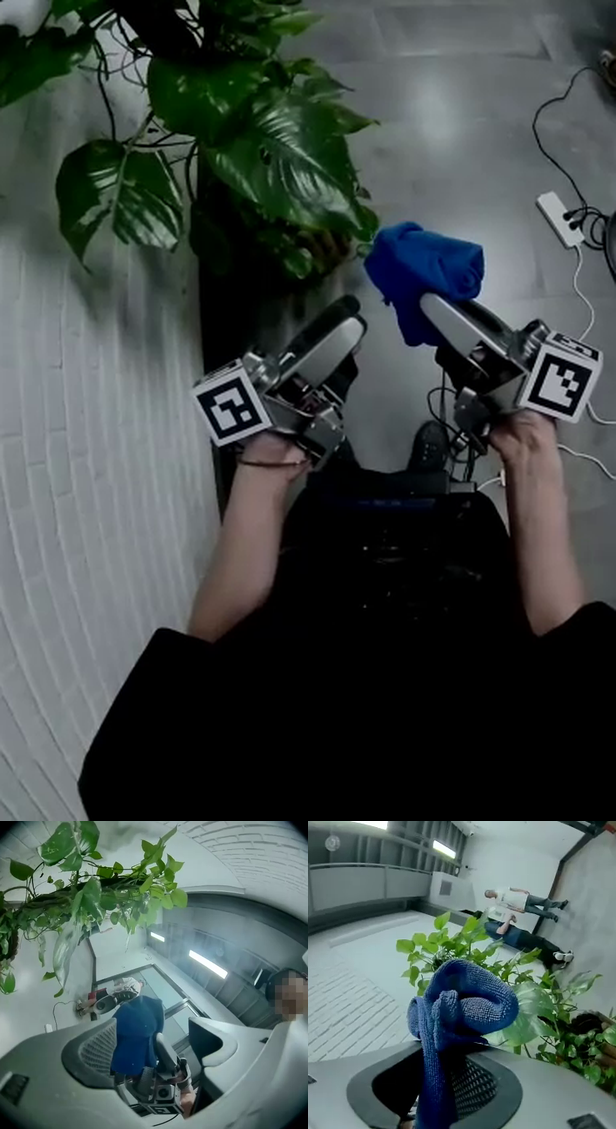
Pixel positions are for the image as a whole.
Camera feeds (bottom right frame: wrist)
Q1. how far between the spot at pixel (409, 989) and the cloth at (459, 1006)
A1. 106.1 cm

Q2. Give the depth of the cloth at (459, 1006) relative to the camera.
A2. 9.1 cm

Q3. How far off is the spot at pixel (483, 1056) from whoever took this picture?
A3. 7.6 cm

